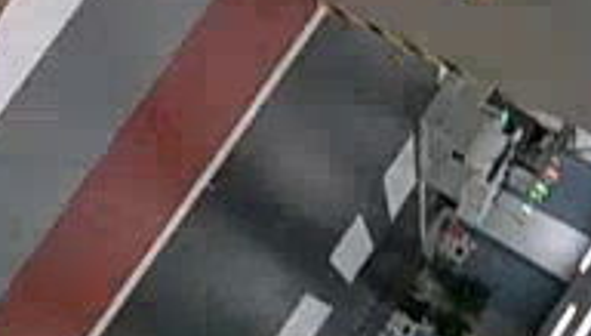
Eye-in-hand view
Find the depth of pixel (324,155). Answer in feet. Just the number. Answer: 15.6
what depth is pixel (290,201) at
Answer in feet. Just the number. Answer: 15.2
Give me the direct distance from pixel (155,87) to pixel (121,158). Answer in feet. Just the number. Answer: 1.0
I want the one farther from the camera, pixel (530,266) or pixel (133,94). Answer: pixel (530,266)
